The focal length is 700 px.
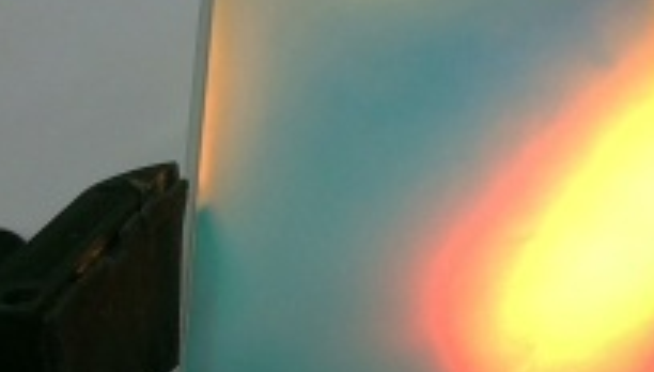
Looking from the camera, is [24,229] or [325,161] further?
[24,229]

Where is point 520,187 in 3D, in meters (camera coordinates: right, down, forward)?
(0.026, 0.000, 0.090)

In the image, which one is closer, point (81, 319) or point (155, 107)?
point (81, 319)

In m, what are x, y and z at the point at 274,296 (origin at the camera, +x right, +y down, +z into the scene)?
(-0.006, 0.014, 0.089)

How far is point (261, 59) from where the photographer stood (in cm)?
10.2

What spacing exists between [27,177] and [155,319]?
20.1 cm

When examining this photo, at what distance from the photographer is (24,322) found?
6.3cm

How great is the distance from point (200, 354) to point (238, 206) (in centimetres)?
2.0

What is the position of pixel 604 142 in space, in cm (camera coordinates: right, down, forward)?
(3.7, -0.6, 9.1)

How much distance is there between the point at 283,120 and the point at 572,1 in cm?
4.5

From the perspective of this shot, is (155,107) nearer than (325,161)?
No

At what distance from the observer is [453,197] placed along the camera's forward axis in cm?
9.1

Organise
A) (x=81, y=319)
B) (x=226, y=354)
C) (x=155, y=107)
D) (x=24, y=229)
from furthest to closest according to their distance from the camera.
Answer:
(x=155, y=107) → (x=24, y=229) → (x=226, y=354) → (x=81, y=319)

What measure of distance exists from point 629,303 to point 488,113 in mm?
31

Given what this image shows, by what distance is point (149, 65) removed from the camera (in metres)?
0.29

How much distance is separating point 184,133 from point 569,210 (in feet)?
0.65

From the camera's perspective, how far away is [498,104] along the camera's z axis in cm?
9.4

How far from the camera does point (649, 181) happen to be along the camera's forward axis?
0.289ft

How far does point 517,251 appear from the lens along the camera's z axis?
0.09 meters

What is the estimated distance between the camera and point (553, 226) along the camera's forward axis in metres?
0.09

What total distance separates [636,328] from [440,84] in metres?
0.04

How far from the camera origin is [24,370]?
0.06 metres

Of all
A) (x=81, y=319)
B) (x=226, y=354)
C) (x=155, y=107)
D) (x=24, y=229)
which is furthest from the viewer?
(x=155, y=107)
